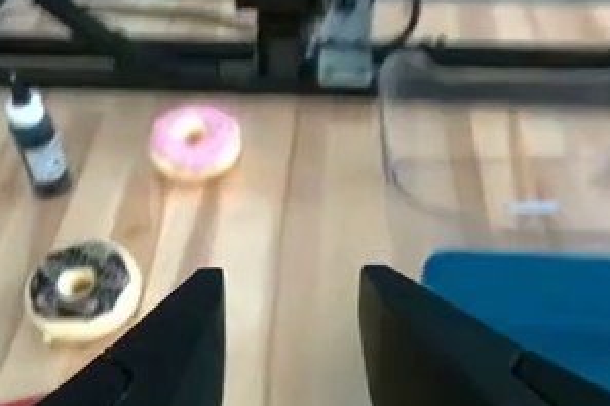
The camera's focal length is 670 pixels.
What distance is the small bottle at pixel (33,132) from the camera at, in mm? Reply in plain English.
From where the picture was taken, the small bottle at pixel (33,132) is about 529 mm away.
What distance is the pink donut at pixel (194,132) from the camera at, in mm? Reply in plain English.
From where the picture was taken, the pink donut at pixel (194,132) is about 599 mm away.
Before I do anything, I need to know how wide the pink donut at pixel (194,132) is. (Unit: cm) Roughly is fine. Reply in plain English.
The breadth of the pink donut at pixel (194,132) is about 8 cm.
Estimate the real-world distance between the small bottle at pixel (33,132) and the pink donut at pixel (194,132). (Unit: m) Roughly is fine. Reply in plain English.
A string stretched from the small bottle at pixel (33,132) to the pink donut at pixel (194,132) would measure 0.14 m.
